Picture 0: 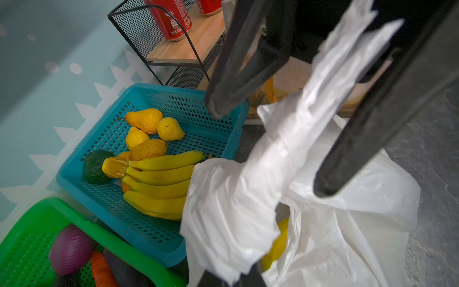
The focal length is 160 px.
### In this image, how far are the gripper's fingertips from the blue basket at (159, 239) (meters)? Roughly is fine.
0.19m

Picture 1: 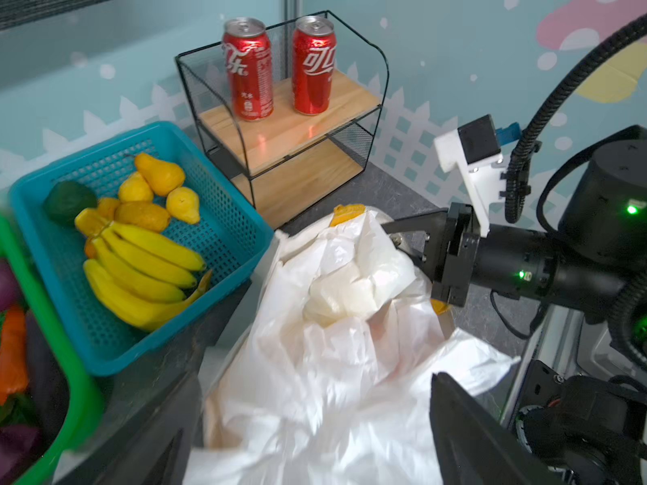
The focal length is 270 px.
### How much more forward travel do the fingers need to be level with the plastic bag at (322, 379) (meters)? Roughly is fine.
0.06m

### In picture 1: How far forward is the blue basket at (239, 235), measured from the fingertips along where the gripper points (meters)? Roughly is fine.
0.36m

